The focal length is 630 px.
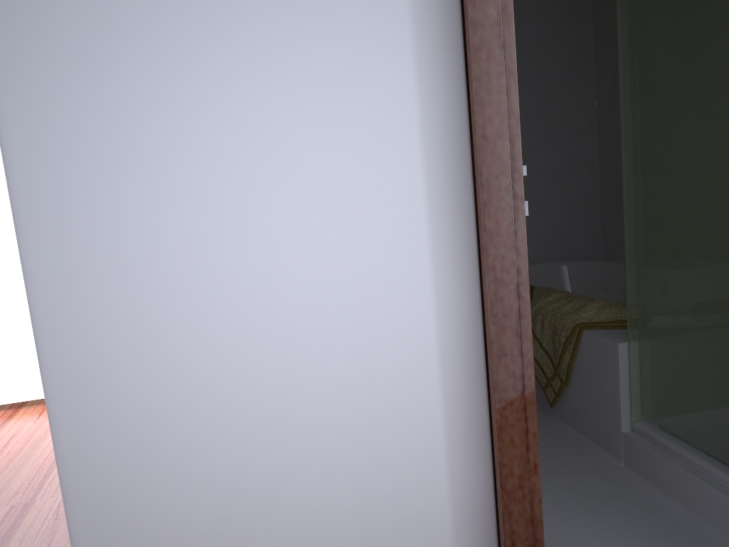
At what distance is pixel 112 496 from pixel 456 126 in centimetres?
85

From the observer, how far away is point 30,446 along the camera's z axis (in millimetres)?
2991

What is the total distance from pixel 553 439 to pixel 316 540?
5.43 ft

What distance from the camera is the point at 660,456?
2.05 m

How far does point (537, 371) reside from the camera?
2.74m

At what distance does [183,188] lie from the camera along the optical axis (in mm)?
1004

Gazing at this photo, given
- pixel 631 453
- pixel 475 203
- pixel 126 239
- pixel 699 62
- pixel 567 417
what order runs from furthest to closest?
1. pixel 567 417
2. pixel 631 453
3. pixel 699 62
4. pixel 475 203
5. pixel 126 239

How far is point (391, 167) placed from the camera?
1.07 meters

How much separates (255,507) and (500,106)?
0.80m

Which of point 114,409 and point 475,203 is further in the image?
point 475,203

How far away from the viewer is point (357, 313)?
1088 mm

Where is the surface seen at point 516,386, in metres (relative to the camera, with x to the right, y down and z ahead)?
(0.27, 0.20, 1.11)

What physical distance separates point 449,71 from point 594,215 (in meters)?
3.29

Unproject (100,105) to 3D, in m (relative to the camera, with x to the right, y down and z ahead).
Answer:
(-0.40, -0.26, 0.96)

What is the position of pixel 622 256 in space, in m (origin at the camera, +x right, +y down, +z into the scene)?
(1.59, -0.10, 3.89)

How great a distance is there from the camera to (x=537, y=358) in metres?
2.73

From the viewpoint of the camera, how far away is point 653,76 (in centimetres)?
195

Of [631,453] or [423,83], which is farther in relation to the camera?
[631,453]

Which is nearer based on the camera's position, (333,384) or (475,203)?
(333,384)

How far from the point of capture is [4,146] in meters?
0.94

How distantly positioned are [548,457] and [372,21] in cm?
188

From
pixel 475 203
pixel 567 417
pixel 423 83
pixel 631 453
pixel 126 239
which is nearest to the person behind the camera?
pixel 126 239

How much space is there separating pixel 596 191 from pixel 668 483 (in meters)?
2.41
